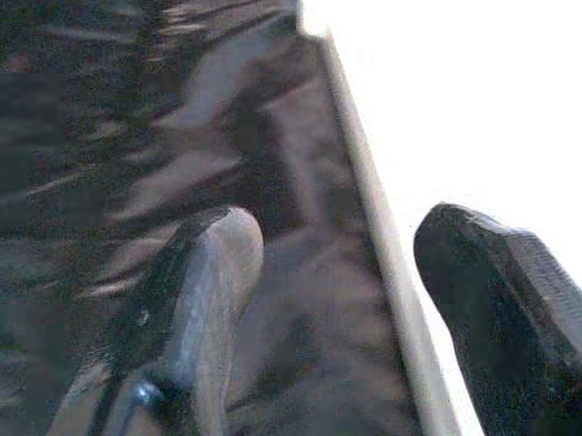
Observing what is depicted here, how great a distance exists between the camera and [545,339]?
0.199 feet

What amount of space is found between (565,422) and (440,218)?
0.040 m

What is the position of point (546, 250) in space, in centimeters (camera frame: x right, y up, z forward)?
(3.7, -0.5, 7.1)

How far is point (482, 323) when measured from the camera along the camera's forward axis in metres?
0.075

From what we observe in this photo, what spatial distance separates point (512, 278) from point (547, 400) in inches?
0.64

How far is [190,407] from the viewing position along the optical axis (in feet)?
0.201

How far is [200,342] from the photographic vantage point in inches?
2.55

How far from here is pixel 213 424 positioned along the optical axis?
2.71 inches

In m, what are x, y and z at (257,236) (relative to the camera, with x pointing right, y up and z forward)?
(-0.007, -0.004, 0.105)

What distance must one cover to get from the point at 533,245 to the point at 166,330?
0.175 ft

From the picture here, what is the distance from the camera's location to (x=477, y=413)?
2.96 inches

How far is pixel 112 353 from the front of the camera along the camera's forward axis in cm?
6.1

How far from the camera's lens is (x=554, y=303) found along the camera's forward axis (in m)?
0.063

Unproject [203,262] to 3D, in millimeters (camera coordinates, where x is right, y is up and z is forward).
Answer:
(-13, -6, 71)

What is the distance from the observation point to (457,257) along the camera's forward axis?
84 millimetres

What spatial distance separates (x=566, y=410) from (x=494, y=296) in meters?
0.018
